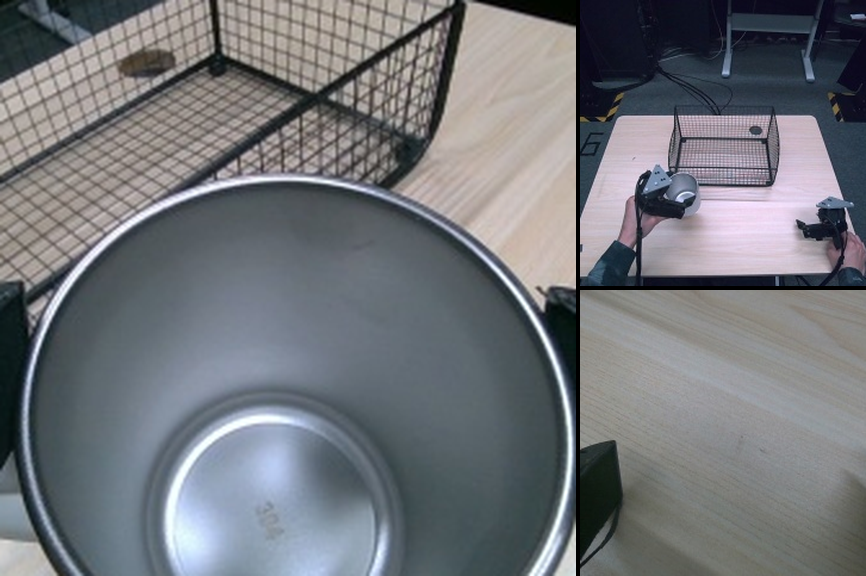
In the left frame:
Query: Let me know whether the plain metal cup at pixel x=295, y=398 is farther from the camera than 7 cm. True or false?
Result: True.
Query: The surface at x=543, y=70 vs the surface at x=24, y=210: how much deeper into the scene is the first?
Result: 9.2 cm.
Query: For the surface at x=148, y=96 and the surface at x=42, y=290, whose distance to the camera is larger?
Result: The surface at x=148, y=96.
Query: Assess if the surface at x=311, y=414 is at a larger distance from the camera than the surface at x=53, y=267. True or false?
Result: False.
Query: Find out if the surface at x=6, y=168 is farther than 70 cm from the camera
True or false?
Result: False.
